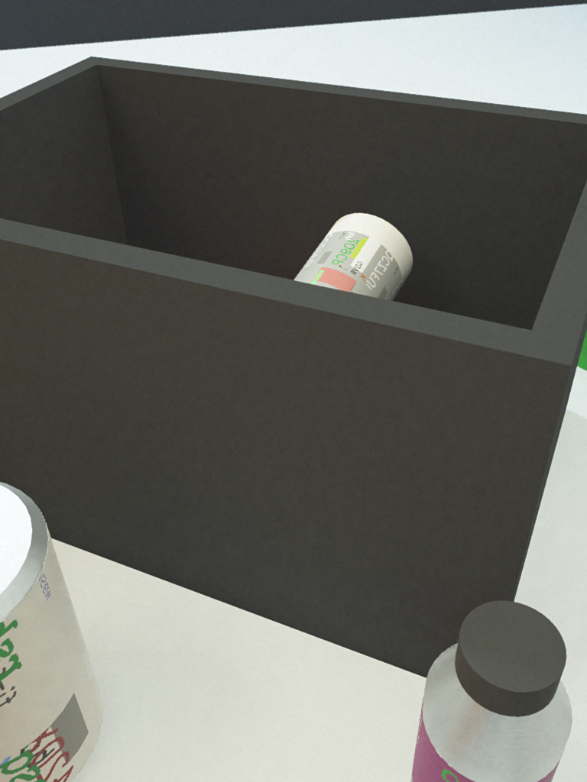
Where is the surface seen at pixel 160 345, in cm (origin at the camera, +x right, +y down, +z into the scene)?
(-4.7, -1.6, 27.3)

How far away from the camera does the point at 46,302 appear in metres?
0.285

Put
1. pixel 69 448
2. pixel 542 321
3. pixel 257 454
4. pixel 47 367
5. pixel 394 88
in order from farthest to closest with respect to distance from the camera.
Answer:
1. pixel 394 88
2. pixel 69 448
3. pixel 47 367
4. pixel 257 454
5. pixel 542 321

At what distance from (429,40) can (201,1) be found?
7.145ft

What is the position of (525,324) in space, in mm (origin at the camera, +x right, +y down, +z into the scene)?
(125, -36, 421)

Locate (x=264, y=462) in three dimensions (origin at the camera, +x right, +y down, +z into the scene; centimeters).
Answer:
(-1.1, 2.6, 28.6)

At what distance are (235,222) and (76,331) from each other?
7.73 inches

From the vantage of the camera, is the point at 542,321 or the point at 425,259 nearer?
the point at 542,321

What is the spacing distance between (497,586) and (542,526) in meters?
0.126

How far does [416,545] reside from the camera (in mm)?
279

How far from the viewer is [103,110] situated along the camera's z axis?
17.82 inches

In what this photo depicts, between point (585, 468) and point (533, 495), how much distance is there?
19.5 cm

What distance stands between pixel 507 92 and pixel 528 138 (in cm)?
59.6

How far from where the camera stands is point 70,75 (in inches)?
16.61

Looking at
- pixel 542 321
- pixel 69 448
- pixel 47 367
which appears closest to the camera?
pixel 542 321

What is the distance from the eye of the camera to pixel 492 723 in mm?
223

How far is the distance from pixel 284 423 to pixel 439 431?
0.055m

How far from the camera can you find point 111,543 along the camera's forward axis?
0.367 metres

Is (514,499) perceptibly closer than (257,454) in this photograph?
Yes

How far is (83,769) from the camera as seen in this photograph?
298mm

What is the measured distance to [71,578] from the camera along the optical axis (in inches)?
14.53

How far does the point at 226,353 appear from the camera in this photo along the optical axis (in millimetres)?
261

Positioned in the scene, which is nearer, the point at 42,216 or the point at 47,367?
the point at 47,367
